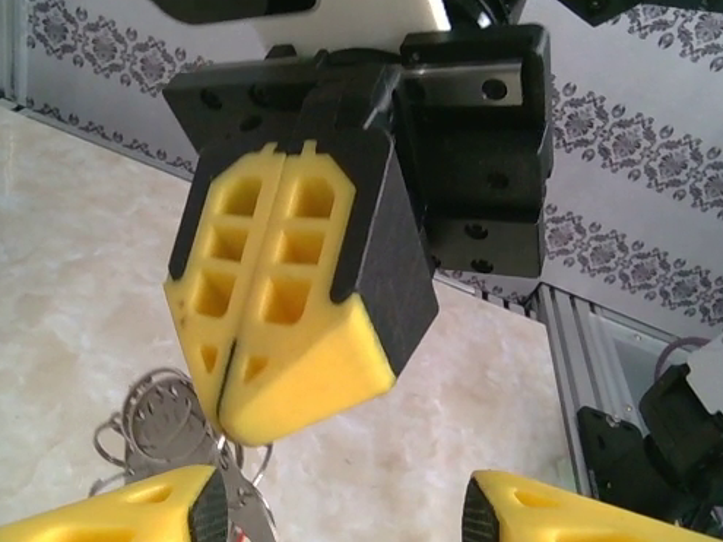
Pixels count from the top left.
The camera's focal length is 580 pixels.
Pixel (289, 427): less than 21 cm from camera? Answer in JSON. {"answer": true}
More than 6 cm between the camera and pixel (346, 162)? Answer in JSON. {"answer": true}
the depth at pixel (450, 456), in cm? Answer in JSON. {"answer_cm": 48.3}
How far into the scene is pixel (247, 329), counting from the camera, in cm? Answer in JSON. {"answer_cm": 12.0}
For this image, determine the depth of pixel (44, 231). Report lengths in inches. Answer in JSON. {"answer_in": 20.0}
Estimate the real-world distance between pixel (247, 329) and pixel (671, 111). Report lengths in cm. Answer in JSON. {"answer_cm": 64.6}
